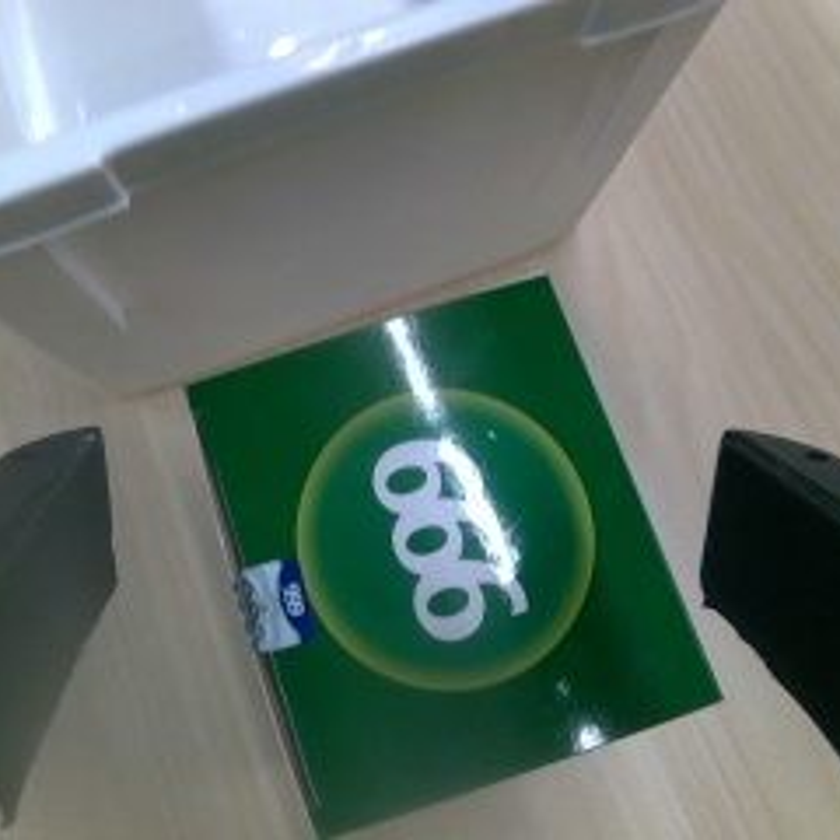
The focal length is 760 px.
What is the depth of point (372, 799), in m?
0.131
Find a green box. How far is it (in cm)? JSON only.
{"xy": [463, 607], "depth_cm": 13.7}
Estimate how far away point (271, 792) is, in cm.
20.2
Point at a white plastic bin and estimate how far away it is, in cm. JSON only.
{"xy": [180, 176], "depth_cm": 11.4}
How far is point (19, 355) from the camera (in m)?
0.233
